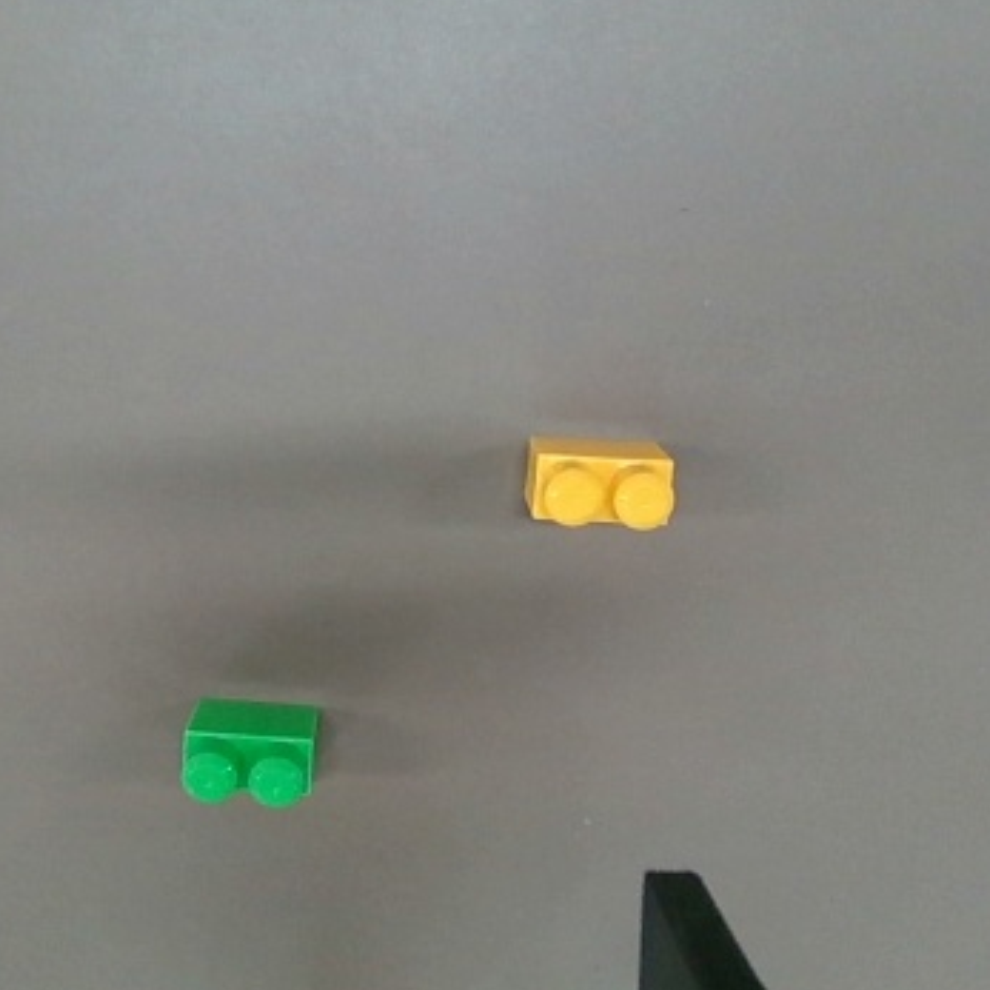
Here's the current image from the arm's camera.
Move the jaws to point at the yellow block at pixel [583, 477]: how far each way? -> 9.5cm right and 3.2cm up
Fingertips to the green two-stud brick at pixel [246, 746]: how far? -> 37.8cm
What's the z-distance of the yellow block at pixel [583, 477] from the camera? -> 49.1cm
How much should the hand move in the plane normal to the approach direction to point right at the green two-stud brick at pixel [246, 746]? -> 6.0cm left and 10.0cm down
